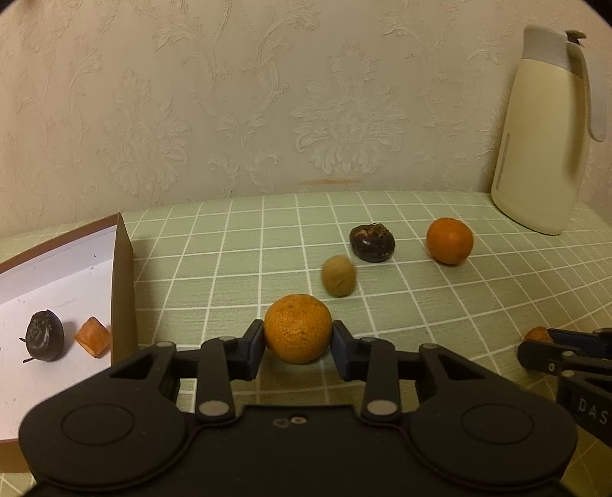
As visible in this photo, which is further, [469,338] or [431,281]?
[431,281]

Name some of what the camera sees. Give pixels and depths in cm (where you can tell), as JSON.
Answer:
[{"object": "white floor", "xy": [89, 296], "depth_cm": 20.5}, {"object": "dark brown fruit", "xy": [372, 242], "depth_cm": 22.8}, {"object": "cream thermos jug", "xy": [542, 133]}, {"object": "orange chunk", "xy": [92, 337], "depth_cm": 15.0}, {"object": "tan fruit", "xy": [339, 275], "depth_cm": 19.2}, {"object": "dark round fruit", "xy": [44, 335]}]

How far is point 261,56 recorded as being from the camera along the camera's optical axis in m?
0.26

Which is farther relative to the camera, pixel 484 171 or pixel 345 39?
pixel 484 171

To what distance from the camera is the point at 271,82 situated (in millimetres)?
282

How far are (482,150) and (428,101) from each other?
0.12 m

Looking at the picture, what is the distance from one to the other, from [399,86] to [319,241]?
0.23 metres

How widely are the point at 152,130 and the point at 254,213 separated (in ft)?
0.58

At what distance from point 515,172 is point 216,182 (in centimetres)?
38.9

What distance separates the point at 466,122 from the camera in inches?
12.52

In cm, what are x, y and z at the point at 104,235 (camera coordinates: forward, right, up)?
(23.1, -19.2, 2.4)

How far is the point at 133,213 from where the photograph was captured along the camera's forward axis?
0.33 metres

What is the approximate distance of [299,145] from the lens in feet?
1.09

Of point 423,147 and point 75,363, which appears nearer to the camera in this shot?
point 75,363

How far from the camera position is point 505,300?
0.624 ft

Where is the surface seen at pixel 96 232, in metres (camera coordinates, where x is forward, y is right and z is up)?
(0.227, -0.199, 0.027)

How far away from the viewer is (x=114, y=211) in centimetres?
35.2

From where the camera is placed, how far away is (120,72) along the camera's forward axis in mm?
241
